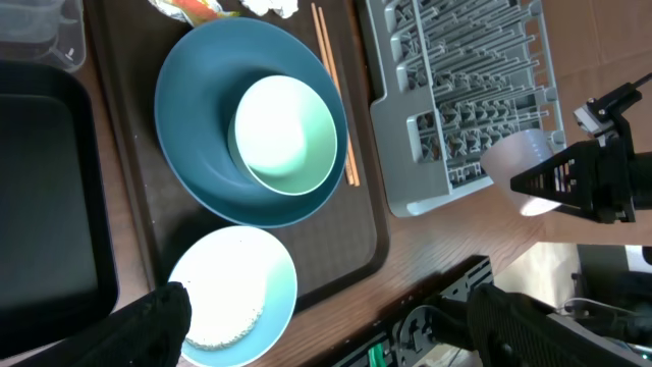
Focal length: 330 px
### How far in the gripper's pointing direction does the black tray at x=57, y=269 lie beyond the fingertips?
120 mm

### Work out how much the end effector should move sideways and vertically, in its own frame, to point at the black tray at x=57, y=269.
left 203 mm / down 93 mm

